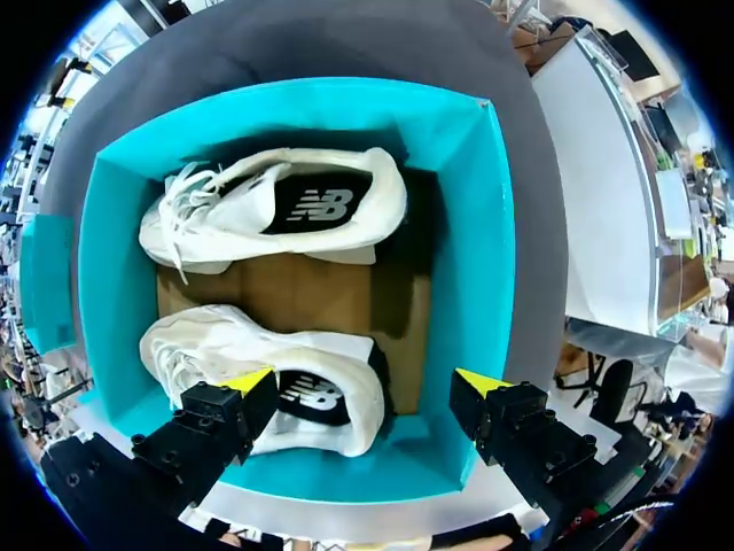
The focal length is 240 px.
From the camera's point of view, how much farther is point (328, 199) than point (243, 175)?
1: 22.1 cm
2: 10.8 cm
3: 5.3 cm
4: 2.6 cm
3

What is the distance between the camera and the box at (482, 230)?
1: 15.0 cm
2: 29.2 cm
1

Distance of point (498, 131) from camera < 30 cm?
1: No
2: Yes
2

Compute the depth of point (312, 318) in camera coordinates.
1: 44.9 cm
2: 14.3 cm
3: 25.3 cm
3

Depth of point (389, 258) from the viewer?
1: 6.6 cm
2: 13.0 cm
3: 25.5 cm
3

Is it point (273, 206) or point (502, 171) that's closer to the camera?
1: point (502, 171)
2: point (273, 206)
1

